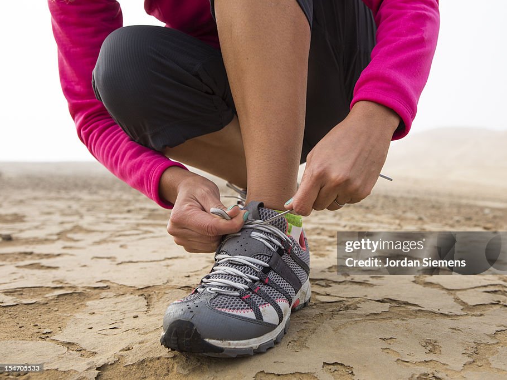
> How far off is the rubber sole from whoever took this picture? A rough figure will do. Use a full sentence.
In camera coordinates, the rubber sole has a depth of 0.54 m.
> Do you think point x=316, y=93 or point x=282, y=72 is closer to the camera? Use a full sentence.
Out of point x=316, y=93 and point x=282, y=72, closest to the camera is point x=282, y=72.
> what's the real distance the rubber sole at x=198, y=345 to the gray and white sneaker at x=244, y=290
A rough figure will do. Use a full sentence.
Measured point to point, the rubber sole at x=198, y=345 and the gray and white sneaker at x=244, y=290 are 0.07 m apart.
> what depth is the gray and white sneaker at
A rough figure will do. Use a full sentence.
The z-distance from the camera to the gray and white sneaker is 0.59 m.
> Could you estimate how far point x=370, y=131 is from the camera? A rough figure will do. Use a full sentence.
Seen from the camera, point x=370, y=131 lies at a depth of 0.55 m.
